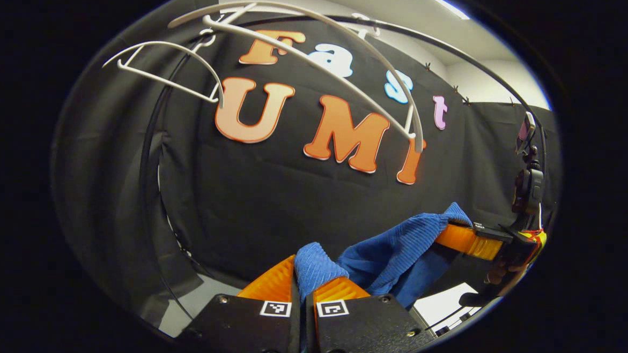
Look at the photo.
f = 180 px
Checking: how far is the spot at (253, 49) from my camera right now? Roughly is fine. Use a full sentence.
The spot at (253, 49) lies at roughly 54cm from the camera.
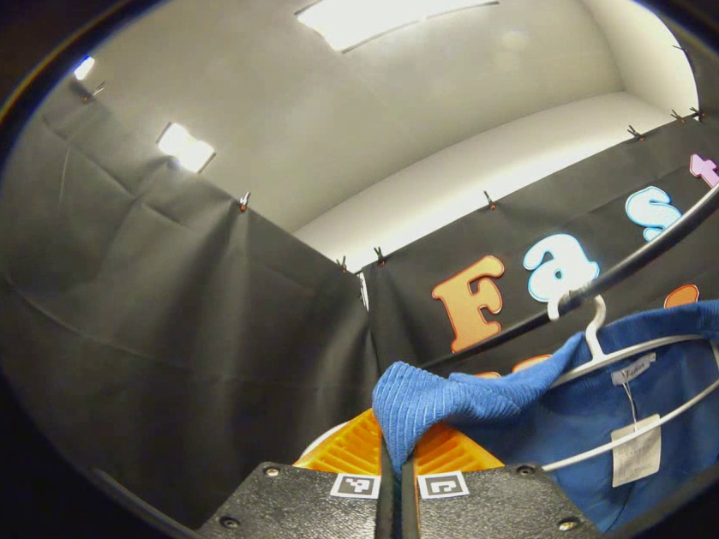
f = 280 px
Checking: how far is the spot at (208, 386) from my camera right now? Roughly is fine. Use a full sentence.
The spot at (208, 386) lies at roughly 49cm from the camera.
